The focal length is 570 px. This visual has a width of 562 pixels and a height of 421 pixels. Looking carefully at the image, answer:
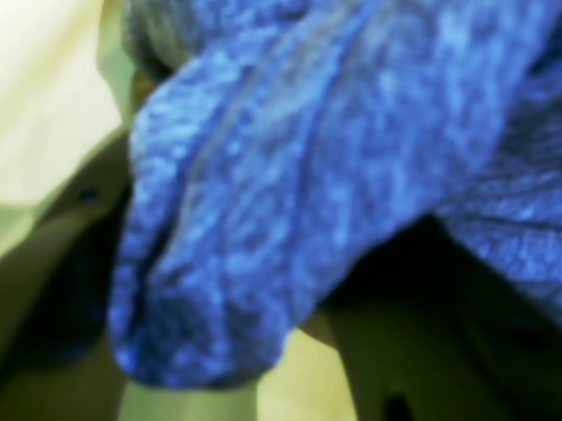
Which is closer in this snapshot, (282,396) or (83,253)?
(83,253)

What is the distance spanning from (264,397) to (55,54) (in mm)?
101

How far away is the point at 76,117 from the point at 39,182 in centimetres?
1.5

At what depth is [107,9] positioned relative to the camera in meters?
0.114

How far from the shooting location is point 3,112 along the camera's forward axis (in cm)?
10.8

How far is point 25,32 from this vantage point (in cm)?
10.7

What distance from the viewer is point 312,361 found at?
16.0 cm

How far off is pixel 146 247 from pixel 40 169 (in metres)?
0.047

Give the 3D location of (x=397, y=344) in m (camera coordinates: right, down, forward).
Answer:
(0.015, 0.017, 0.075)

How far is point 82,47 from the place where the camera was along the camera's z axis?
0.371ft

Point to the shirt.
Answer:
(416, 83)

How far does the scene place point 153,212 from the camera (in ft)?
0.267

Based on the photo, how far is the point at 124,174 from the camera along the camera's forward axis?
9.0 centimetres

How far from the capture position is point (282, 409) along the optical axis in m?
0.159

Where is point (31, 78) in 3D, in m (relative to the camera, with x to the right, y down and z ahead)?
(-0.050, -0.026, 0.109)

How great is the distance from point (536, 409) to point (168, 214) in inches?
2.01
